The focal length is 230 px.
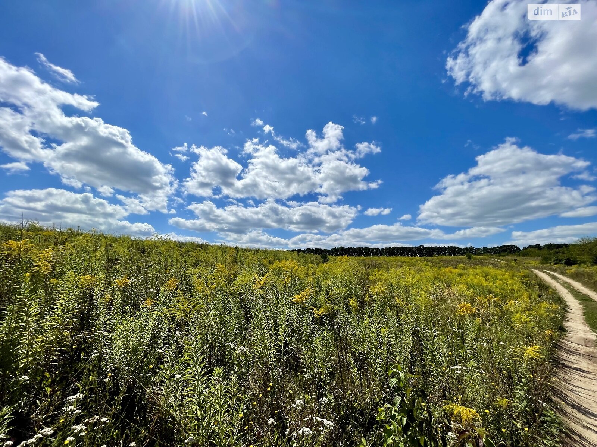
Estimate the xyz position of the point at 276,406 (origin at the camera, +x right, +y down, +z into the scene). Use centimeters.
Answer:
(-35, 289, 357)

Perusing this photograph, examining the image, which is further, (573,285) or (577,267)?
(577,267)

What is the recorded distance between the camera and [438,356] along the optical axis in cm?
464

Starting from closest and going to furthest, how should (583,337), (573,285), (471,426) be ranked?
(471,426) → (583,337) → (573,285)

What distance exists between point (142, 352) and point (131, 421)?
0.92m

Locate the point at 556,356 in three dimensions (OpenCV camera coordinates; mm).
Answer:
(7823, 4050, 6895)

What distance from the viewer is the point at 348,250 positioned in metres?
66.2

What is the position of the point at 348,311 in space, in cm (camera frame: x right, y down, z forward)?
(184, 324, 833)

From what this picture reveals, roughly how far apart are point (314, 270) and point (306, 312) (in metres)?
7.68

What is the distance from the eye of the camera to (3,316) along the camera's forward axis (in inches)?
115

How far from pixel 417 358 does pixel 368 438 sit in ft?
8.55

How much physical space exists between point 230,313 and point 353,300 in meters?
4.03

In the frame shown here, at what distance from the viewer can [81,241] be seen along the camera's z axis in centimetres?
859

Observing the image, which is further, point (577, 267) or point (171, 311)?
point (577, 267)

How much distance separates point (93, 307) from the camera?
4371mm

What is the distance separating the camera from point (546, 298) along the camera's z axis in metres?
13.4

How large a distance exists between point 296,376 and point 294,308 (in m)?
1.93

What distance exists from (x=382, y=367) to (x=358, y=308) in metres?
4.08

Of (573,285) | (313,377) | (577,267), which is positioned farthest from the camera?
(577,267)

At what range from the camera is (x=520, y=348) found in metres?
4.73

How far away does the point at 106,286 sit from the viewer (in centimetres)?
532

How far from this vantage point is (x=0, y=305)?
364cm

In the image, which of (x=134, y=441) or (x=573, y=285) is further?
(x=573, y=285)
